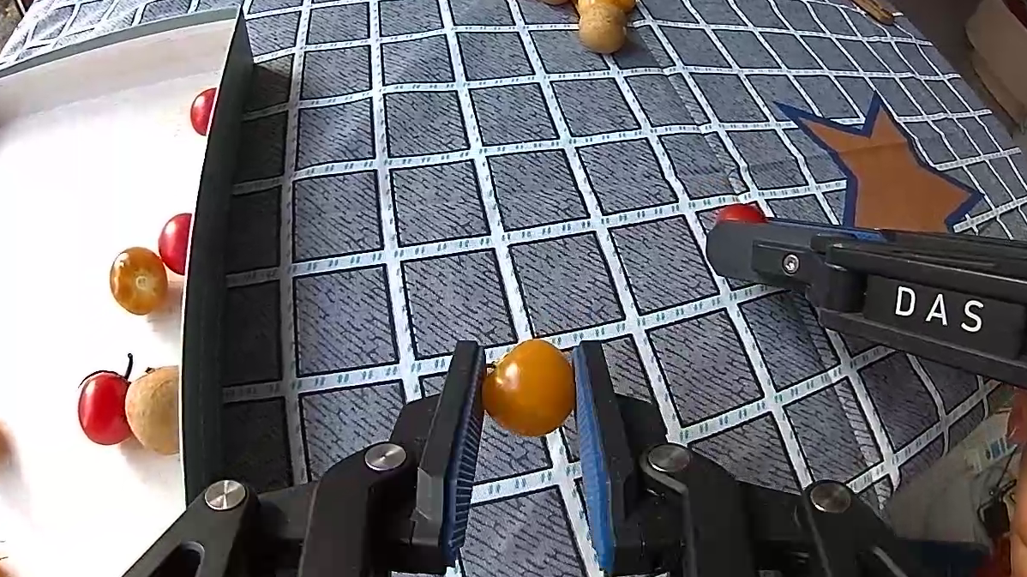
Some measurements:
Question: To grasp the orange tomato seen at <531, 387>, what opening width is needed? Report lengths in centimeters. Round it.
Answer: I'd say 2 cm.

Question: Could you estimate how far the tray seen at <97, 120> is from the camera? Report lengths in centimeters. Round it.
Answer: It's about 20 cm away.

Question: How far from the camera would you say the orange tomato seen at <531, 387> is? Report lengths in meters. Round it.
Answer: I'd say 0.11 m.

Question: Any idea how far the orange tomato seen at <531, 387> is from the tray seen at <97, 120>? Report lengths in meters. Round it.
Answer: The distance is about 0.25 m.

